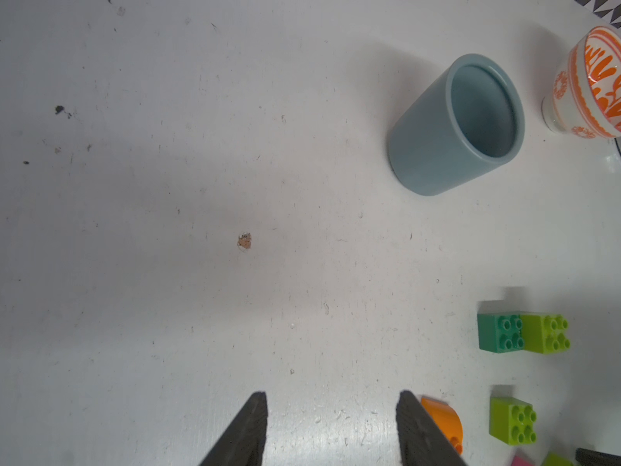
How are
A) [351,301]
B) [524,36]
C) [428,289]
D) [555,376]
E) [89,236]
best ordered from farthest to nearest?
1. [524,36]
2. [555,376]
3. [428,289]
4. [351,301]
5. [89,236]

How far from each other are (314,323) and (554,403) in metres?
0.288

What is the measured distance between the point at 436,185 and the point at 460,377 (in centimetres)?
16.5

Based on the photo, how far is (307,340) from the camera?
19.3cm

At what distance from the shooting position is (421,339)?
8.75 inches

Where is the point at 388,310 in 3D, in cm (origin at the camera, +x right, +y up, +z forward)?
(6.7, -6.2, 21.7)

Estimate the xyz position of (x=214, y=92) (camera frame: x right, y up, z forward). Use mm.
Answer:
(-71, 98, 205)

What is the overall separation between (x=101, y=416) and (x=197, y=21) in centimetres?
26.0

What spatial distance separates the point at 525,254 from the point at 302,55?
0.977ft

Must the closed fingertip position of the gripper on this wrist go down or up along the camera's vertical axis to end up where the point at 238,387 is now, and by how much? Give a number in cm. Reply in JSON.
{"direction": "down", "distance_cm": 4.3}

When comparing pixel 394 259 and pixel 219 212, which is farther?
pixel 394 259

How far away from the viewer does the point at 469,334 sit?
9.42 inches

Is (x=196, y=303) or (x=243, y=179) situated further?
(x=243, y=179)

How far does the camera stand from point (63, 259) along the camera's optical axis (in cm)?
15.9

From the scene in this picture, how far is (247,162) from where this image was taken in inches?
8.00

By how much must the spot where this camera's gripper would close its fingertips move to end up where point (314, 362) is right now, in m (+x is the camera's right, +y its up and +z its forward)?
(0.000, -0.036, 0.100)

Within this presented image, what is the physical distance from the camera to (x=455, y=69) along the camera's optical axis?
0.183 metres

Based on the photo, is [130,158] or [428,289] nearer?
[130,158]

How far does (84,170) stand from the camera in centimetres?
17.1

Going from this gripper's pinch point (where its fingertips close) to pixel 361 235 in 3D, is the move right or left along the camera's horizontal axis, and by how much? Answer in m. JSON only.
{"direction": "right", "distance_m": 0.041}

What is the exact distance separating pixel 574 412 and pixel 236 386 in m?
0.369

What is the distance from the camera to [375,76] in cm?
25.6

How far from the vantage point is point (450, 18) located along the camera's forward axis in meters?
0.306

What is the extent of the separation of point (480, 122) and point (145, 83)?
25.6cm

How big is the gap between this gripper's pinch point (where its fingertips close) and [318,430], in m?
0.122

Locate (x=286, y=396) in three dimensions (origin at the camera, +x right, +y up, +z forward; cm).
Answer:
(-1.7, -11.1, 18.1)

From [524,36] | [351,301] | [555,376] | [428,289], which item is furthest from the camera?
[524,36]
